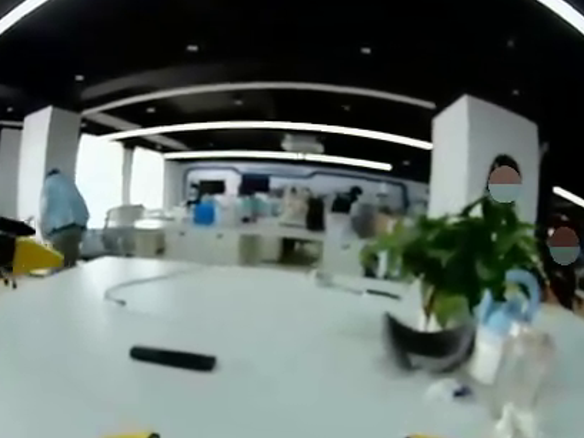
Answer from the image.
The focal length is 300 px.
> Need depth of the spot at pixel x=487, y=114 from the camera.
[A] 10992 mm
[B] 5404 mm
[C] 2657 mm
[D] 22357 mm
[C] 2657 mm
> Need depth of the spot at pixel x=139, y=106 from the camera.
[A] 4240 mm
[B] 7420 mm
[A] 4240 mm
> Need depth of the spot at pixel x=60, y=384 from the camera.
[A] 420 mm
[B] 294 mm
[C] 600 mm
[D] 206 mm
[B] 294 mm
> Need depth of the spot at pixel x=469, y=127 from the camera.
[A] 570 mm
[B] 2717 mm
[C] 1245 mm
[B] 2717 mm
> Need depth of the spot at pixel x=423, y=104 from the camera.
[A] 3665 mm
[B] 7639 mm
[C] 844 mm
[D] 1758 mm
[A] 3665 mm
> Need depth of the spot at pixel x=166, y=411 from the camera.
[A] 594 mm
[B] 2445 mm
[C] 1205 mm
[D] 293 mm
[D] 293 mm
